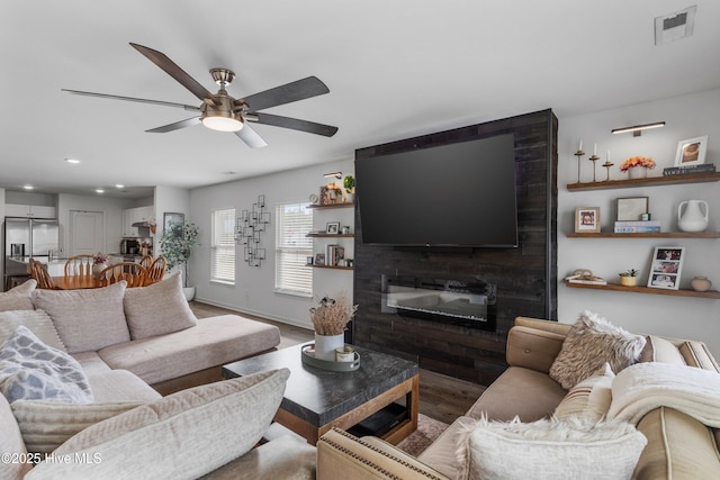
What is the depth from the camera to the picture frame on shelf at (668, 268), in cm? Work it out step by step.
Edge pixels: (669, 246), (662, 288)
Real size across the view: about 32.9 cm
Size in the image = sqrt((669 - 662)^2 + (288 - 246)^2) = 43 px
Focal length: about 350 px
Distance = focal length * real size / size in the image = 350 * 32.9 / 43 = 267.8 cm
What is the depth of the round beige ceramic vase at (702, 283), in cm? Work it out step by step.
Edge pixels: (690, 284), (711, 284)
Real size across the view: about 15.5 cm
Size in the image = 711 - 690 = 21 px
Distance = focal length * real size / size in the image = 350 * 15.5 / 21 = 258.3 cm
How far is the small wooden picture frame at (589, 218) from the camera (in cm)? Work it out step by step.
Edge pixels: (587, 206), (587, 233)
Real size across the view: about 22.5 cm
Size in the image = 233 - 206 = 27 px
Distance = focal length * real size / size in the image = 350 * 22.5 / 27 = 291.7 cm
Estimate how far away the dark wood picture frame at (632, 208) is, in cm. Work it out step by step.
Edge pixels: (615, 208), (648, 208)
Real size across the view: about 26.7 cm
Size in the image = 648 - 615 = 33 px
Distance = focal length * real size / size in the image = 350 * 26.7 / 33 = 283.2 cm
